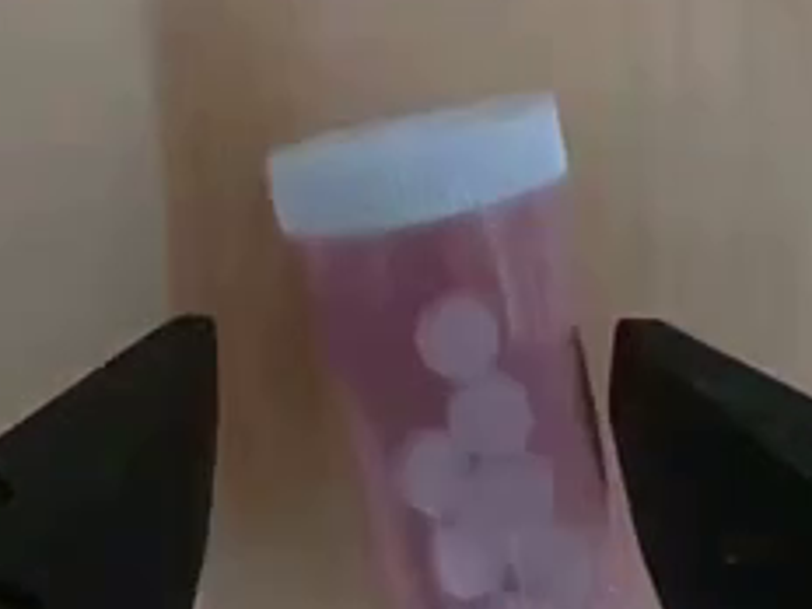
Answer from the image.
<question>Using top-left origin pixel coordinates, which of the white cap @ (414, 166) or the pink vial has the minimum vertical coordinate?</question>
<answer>the white cap</answer>
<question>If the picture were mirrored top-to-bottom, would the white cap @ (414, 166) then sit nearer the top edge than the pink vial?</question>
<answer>no</answer>
